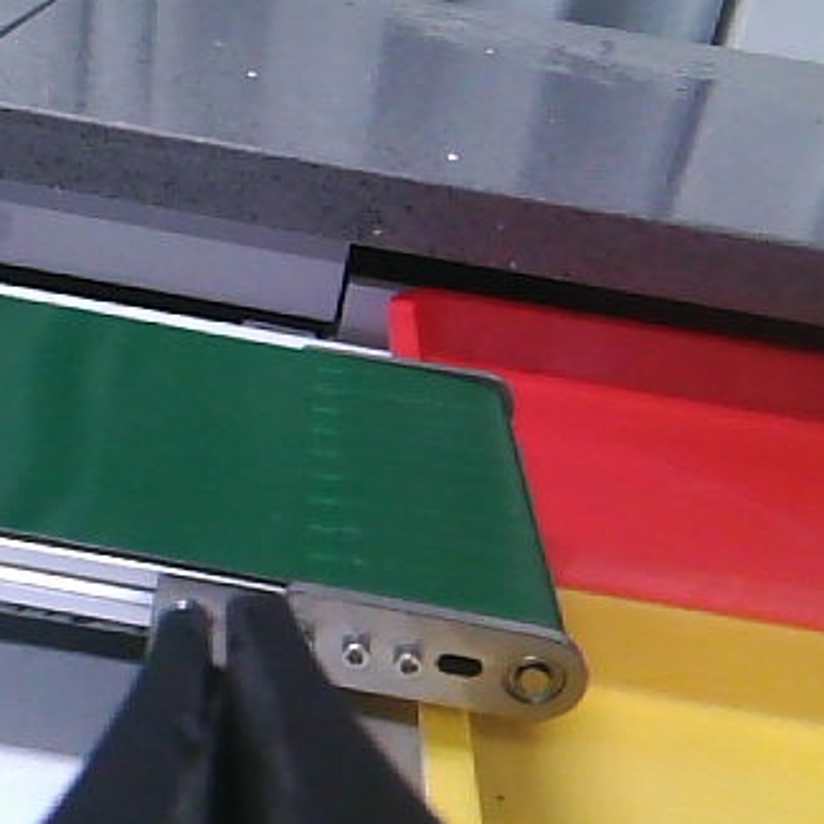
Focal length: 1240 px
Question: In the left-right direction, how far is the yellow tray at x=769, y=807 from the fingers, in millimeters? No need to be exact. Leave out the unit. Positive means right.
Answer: 162

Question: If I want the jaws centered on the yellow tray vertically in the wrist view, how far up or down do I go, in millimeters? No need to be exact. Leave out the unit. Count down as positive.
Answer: 183

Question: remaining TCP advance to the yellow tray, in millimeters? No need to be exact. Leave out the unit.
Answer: 200

